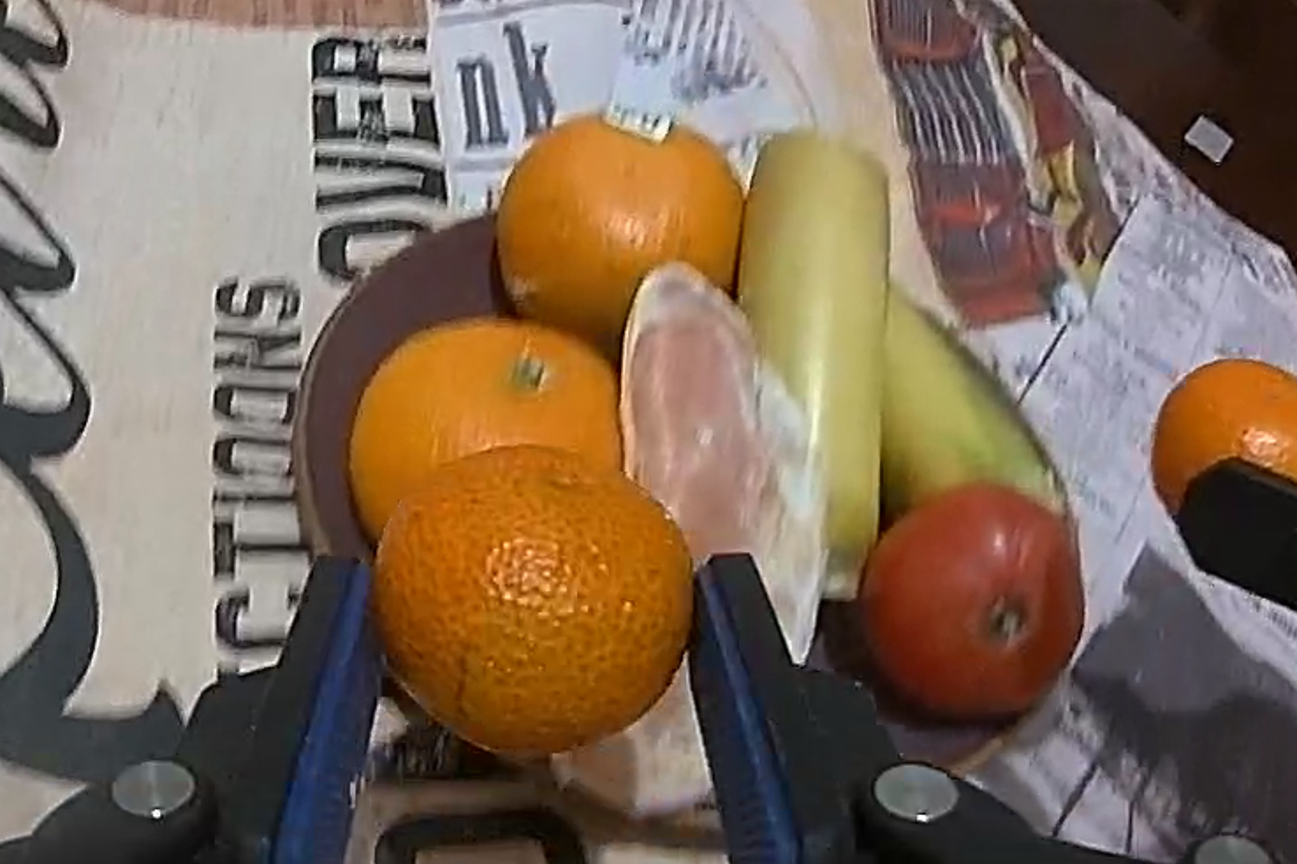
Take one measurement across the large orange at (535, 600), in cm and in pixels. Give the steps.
Physical size ≈ 3.4 cm
Opposite edges: (498, 449), (573, 748)
Size in the image = √((573 − 498)² + (748 − 449)²) = 308 px
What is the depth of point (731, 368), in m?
0.213
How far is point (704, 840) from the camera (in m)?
0.198
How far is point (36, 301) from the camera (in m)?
0.267
